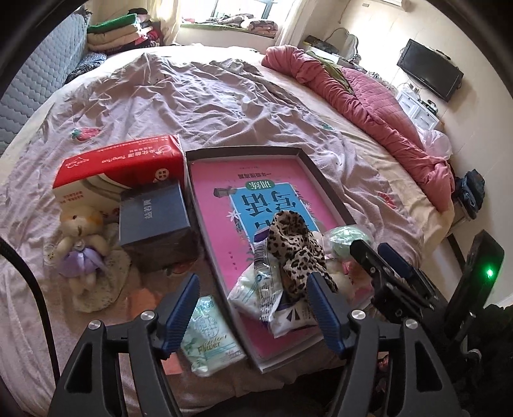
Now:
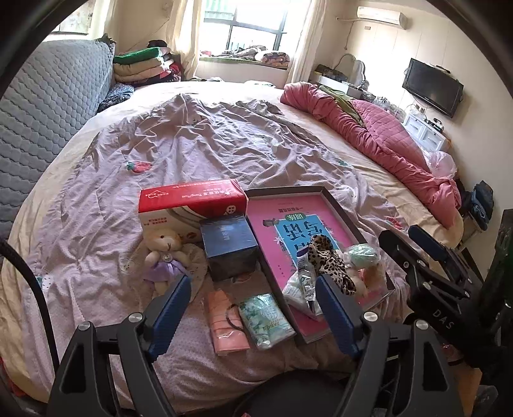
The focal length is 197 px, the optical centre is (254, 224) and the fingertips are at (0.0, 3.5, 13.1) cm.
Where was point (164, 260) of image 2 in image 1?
[76, 248]
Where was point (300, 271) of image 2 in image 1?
[257, 265]
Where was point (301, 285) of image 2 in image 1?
[257, 286]
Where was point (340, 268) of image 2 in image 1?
[318, 262]
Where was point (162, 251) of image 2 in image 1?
[74, 237]
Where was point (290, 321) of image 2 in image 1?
[239, 339]
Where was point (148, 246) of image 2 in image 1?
[63, 230]
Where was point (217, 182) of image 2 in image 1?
[151, 139]
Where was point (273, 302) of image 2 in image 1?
[214, 311]
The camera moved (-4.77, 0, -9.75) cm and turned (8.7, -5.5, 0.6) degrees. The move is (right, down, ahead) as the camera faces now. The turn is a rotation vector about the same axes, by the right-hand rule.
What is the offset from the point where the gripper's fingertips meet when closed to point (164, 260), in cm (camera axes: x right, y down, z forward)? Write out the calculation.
Match in image 1: (76, 248)
Lens distortion: too large to triangulate
Depth by eye: about 25.3 cm
Right of the camera: about -12.6 cm
Down from the camera: about 5.0 cm
Offset = (right, down, depth) - fingertips = (-12.6, 5.0, 25.3) - (0.0, 3.5, 13.1) = (-12.6, 1.5, 12.2) cm
Is that point where the fingertips would close? no
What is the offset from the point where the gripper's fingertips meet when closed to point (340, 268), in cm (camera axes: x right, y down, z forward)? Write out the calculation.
Match in image 1: (318, 262)
Lens distortion: too large to triangulate
Depth by eye: about 28.6 cm
Right of the camera: about 13.7 cm
Down from the camera: about 7.0 cm
Offset = (right, down, depth) - fingertips = (13.7, 7.0, 28.6) - (0.0, 3.5, 13.1) = (13.7, 3.5, 15.5) cm
Is that point where the fingertips would close? no
